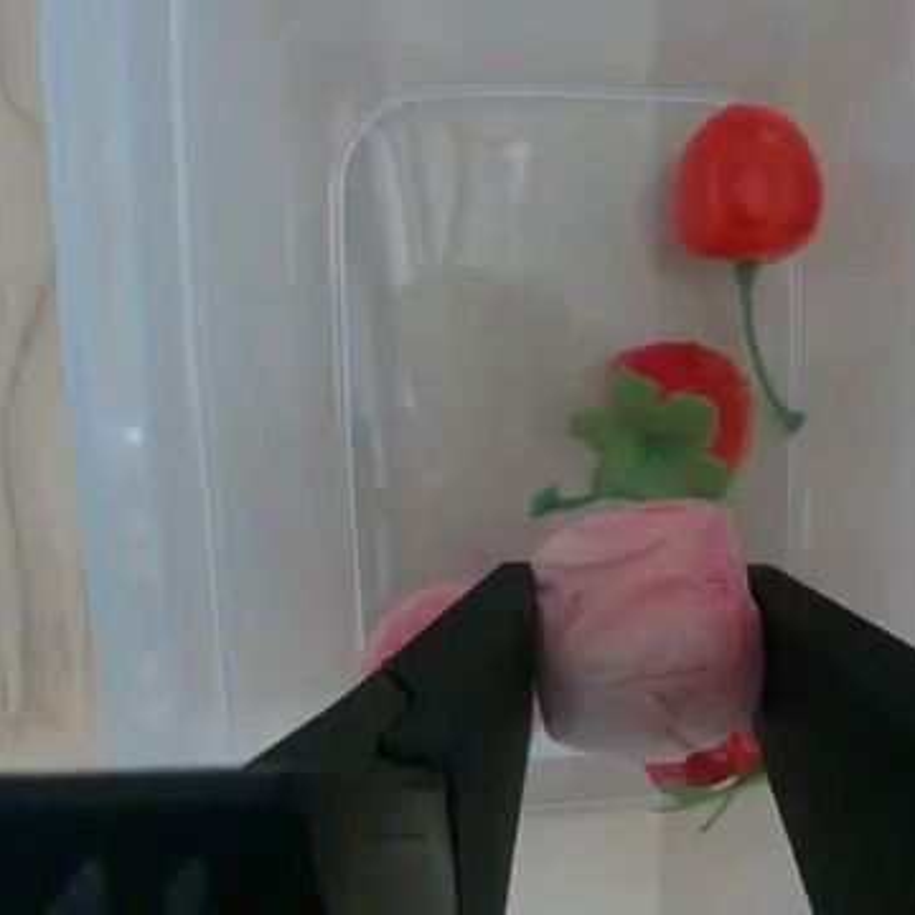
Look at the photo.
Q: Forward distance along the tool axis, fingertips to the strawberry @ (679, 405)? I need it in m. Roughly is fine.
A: Approx. 0.04 metres
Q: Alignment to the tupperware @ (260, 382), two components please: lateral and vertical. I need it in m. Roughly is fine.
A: Left: 0.06 metres, up: 0.02 metres
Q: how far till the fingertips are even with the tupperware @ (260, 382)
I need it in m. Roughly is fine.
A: Approx. 0.04 metres
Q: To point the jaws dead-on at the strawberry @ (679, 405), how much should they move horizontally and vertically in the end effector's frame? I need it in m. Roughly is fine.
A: Right: 0.01 metres, up: 0.02 metres
